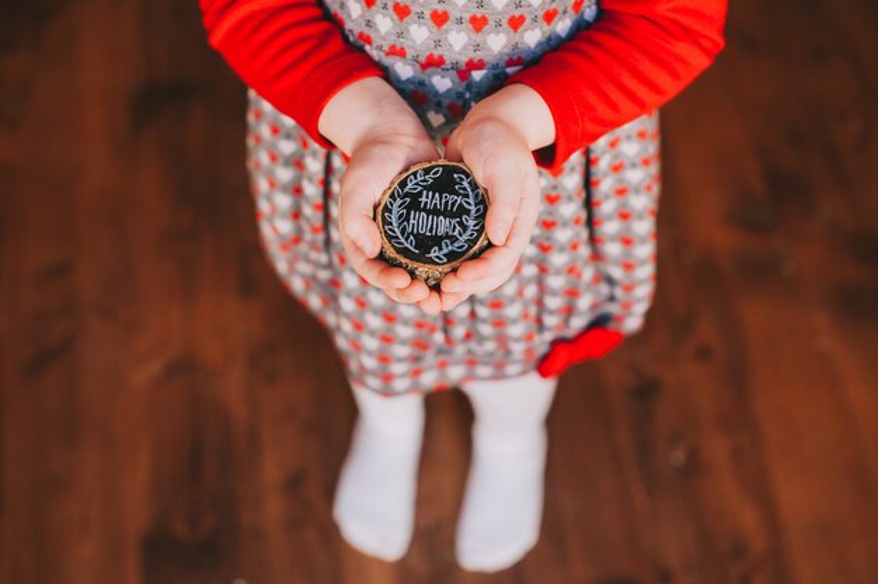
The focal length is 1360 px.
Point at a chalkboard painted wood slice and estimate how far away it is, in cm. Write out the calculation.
Position in the image: (432, 219)
Endpoints: (408, 273), (459, 163)
Apparent span = √((459 - 408)² + (273 - 163)²) = 121 px
True span ≈ 6.0 cm
Depth = focal length × true span / apparent span = 1360 × 6.0 / 121 = 67.4 cm
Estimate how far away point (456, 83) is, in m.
0.733
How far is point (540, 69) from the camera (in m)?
0.710
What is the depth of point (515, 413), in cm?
95.4
